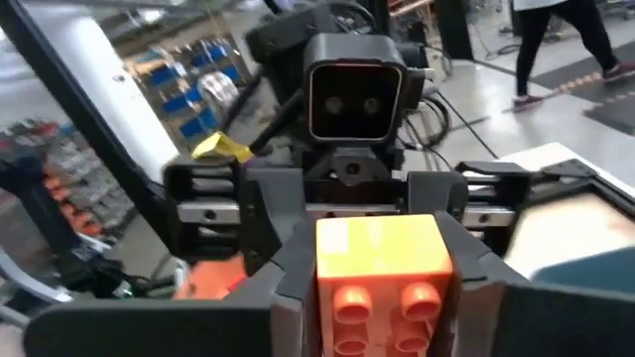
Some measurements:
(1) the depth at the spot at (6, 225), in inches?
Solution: about 85 in
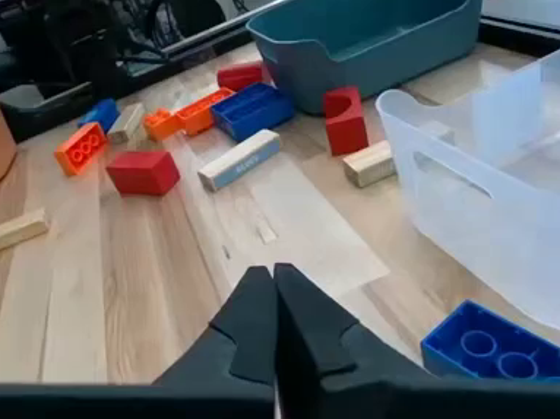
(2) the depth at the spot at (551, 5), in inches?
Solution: about 101 in
